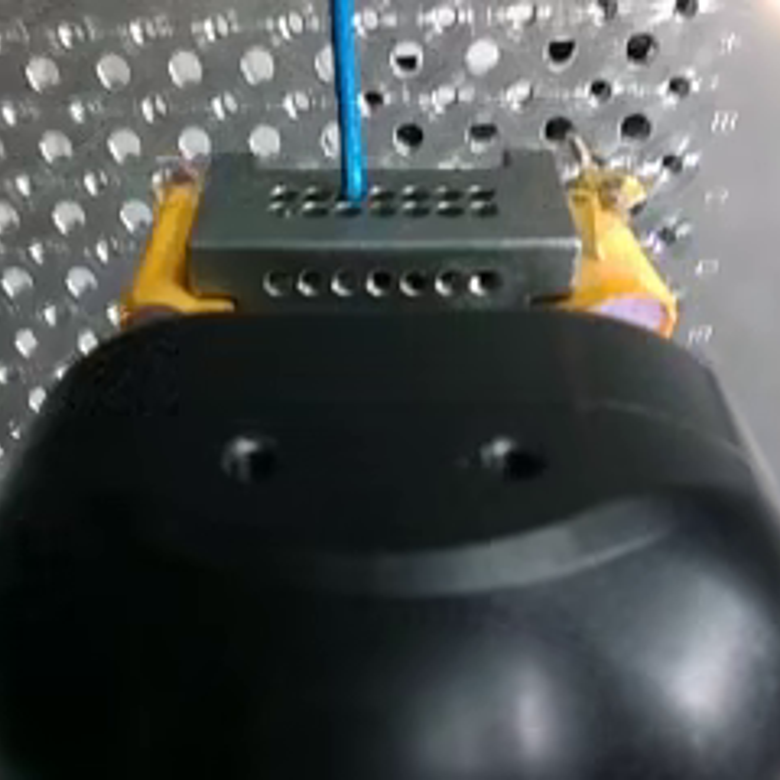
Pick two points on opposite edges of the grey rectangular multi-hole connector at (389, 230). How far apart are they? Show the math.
Real size ≈ 4.7 cm
Edges: (192, 233), (573, 228)
Apparent size = √((573 - 192)² + (233 - 228)²) = 381 px
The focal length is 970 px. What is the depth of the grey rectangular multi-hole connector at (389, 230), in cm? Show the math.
Distance from the camera = focal length × real size / apparent size = 970 × 4.7 / 381 = 12.0 cm
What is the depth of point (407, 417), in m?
0.08
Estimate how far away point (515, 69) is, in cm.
25.9
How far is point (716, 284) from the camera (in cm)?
27.9
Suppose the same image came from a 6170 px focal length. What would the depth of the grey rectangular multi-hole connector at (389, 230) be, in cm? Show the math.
Distance from the camera = focal length × real size / apparent size = 6170 × 4.7 / 381 = 76.1 cm
